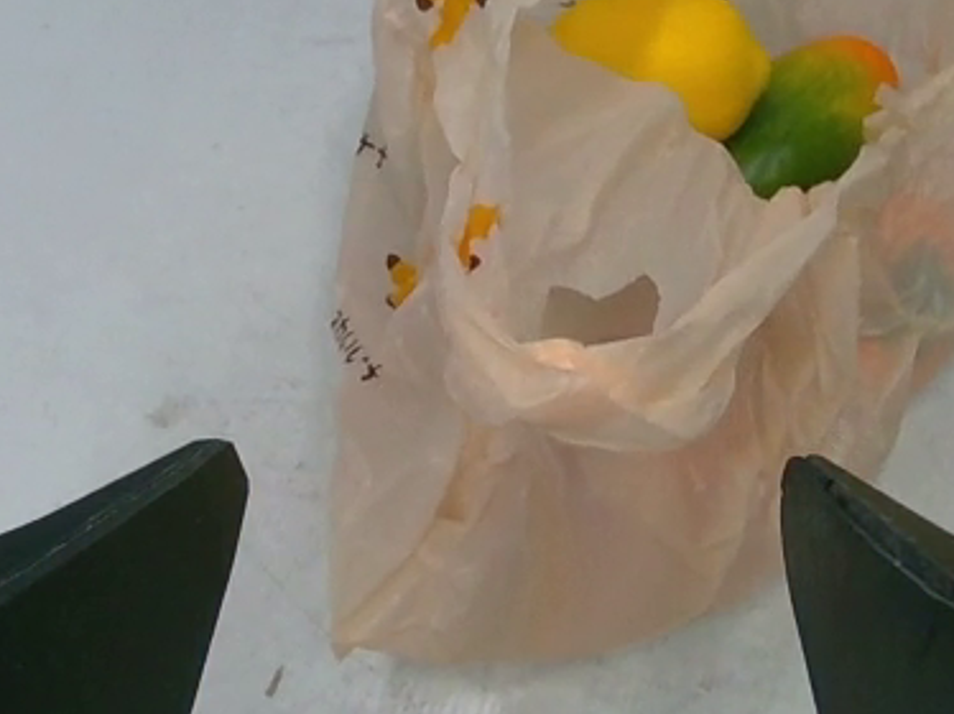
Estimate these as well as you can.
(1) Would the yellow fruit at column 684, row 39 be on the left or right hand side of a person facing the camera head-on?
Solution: left
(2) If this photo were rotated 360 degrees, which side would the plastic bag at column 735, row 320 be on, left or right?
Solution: right
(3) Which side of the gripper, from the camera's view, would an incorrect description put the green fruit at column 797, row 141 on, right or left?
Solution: left
